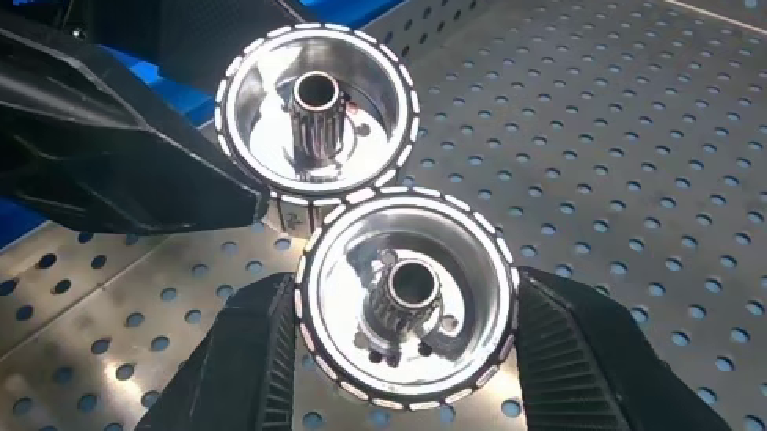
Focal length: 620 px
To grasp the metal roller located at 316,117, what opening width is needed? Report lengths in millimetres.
about 34 millimetres

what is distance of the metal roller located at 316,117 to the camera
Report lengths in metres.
about 0.102 metres

